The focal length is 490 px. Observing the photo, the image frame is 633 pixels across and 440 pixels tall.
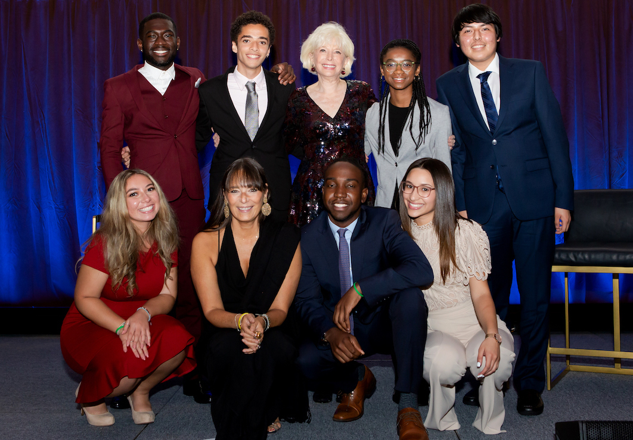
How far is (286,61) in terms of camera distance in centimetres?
470

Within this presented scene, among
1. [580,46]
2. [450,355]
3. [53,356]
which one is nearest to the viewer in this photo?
[450,355]

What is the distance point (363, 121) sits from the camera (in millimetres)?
2652

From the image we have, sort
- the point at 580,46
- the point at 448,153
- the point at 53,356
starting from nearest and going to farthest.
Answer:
the point at 448,153, the point at 53,356, the point at 580,46

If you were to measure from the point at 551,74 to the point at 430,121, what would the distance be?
2.68m

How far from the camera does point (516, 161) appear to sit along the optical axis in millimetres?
2352

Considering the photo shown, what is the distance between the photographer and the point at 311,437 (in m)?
2.05

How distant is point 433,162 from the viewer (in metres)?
2.26

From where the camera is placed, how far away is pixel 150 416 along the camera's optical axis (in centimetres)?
223

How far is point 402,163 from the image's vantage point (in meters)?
2.49

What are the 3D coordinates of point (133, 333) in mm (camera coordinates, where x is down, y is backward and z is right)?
(491, -2135, -793)

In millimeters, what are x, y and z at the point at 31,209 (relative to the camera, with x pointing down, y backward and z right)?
(-102, -4680, -2712)

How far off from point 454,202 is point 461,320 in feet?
1.73

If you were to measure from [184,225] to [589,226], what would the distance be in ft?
7.91

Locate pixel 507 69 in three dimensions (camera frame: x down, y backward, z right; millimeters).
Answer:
(-737, -2414, 937)

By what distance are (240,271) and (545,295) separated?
1462 millimetres

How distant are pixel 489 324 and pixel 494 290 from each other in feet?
1.44

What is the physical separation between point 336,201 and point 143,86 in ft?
4.32

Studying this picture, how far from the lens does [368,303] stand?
2064mm

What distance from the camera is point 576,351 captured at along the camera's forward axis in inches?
103

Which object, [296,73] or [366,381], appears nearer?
[366,381]

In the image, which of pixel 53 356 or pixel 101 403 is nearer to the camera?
pixel 101 403

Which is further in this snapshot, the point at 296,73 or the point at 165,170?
the point at 296,73
